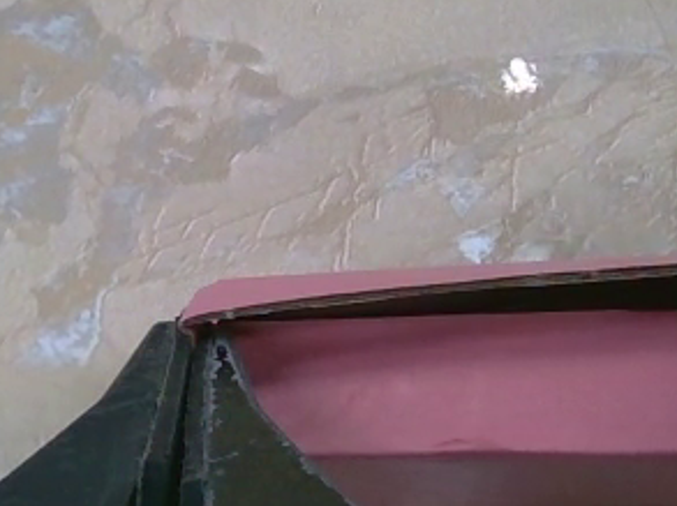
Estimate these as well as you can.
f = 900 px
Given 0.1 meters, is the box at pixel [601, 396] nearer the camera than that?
no
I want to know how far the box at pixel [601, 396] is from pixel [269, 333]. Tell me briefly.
The vector from the box at pixel [601, 396] to pixel [269, 333] has a length of 0.05 meters.
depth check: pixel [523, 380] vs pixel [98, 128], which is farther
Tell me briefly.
Comparing pixel [98, 128] and pixel [523, 380], the more distant object is pixel [98, 128].
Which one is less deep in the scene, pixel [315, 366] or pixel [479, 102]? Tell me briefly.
Of pixel [315, 366] and pixel [479, 102], the camera is closer to pixel [315, 366].
